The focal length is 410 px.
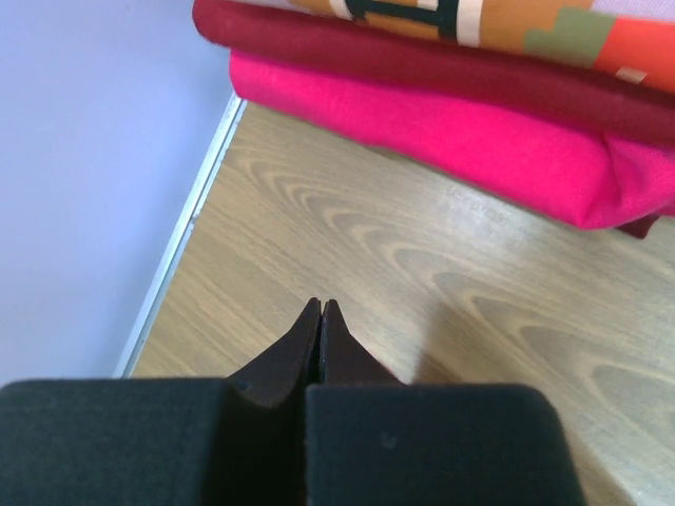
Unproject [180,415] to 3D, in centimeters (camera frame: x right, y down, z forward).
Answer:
(-1.2, 1.2, 3.2)

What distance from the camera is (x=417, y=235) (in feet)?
0.751

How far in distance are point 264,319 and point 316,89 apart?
0.149 metres

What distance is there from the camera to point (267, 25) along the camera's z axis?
0.622ft

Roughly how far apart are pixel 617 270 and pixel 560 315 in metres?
0.032

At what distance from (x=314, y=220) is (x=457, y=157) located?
0.347ft

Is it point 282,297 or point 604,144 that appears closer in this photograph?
point 604,144

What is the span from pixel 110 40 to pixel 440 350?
10.18 inches

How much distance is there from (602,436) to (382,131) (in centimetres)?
17.7

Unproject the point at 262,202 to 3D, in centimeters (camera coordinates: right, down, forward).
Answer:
(-5.2, -3.7, 27.5)

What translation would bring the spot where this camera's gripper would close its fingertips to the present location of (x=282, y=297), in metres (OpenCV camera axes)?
(-0.032, 0.007, 0.121)

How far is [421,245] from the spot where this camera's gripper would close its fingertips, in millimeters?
97

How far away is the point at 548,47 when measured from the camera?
0.118 metres

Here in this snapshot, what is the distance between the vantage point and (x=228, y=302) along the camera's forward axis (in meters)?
0.290

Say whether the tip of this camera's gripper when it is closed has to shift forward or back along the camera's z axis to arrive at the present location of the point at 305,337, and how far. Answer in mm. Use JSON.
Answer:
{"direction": "back", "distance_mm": 43}

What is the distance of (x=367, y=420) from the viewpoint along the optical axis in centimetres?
3.2

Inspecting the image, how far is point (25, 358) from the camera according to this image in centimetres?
31.5

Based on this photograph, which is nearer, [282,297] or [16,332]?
[282,297]

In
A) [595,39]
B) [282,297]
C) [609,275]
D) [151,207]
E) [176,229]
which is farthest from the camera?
[176,229]

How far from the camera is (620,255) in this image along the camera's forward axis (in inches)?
7.36

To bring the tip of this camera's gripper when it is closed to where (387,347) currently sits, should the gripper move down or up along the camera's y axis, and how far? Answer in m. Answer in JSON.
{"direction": "down", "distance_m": 0.033}

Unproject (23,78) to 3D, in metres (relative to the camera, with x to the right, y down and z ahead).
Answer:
(-0.168, -0.095, 0.217)

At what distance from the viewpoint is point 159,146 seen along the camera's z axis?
29.9cm

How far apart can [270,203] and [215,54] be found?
119 millimetres

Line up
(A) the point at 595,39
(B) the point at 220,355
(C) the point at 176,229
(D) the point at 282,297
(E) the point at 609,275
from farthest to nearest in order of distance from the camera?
(C) the point at 176,229
(B) the point at 220,355
(D) the point at 282,297
(E) the point at 609,275
(A) the point at 595,39

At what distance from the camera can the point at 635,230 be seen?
17.9 centimetres

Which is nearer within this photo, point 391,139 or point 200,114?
point 391,139
